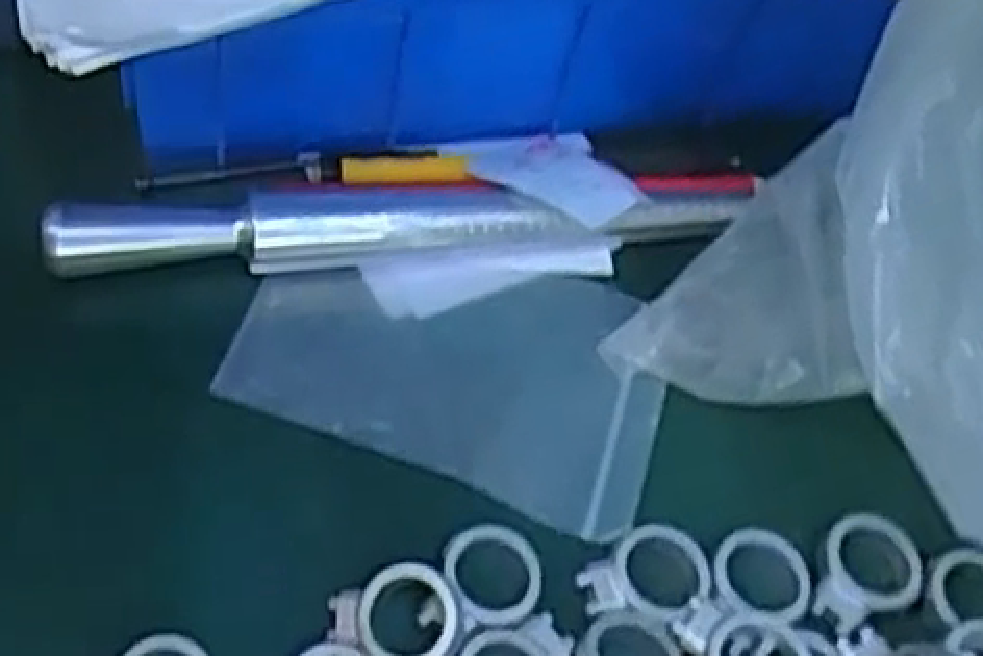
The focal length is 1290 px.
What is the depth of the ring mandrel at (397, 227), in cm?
39.7
